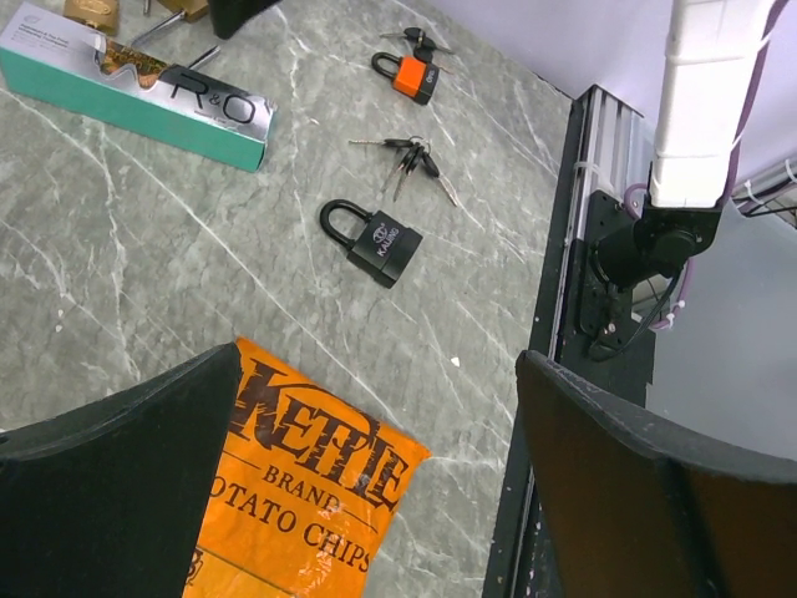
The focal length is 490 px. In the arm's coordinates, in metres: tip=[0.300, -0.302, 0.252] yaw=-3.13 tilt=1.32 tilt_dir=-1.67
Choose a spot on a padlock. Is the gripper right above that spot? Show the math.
Padlock: pixel (382, 249)
Going straight down, the gripper lands at: (268, 443)
Offset right in the picture ≈ 0.076 m
Offset up in the picture ≈ 0.165 m
Picture right, in the arm's axes = (cos(yaw), sin(yaw)) = (cos(-3.13), sin(-3.13)) = (-1.000, -0.012)
Picture up, in the arm's axes = (-sin(yaw), cos(yaw)) = (0.012, -1.000)
Move = offset right × picture right + offset up × picture up = 0.076 × (-1.000, -0.012) + 0.165 × (0.012, -1.000) = (-0.074, -0.166) m
New position = tip + move = (0.300, -0.302) + (-0.074, -0.166) = (0.226, -0.468) m
Length of the move = √((-0.074)² + (-0.166)²) = 0.182 m
Lined up (within 0.02 m)? 0.182 ≥ 0.02, so no
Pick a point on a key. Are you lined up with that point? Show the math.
Key: pixel (430, 167)
Going straight down, the gripper lands at: (268, 443)
Offset right in the picture ≈ 0.128 m
Offset up in the picture ≈ 0.279 m
Picture right, in the arm's axes = (cos(yaw), sin(yaw)) = (cos(-3.13), sin(-3.13)) = (-1.000, -0.012)
Picture up, in the arm's axes = (-sin(yaw), cos(yaw)) = (0.012, -1.000)
Move = offset right × picture right + offset up × picture up = 0.128 × (-1.000, -0.012) + 0.279 × (0.012, -1.000) = (-0.125, -0.281) m
New position = tip + move = (0.300, -0.302) + (-0.125, -0.281) = (0.175, -0.583) m
Length of the move = √((-0.125)² + (-0.281)²) = 0.308 m
Lined up (within 0.02 m)? 0.308 ≥ 0.02, so no
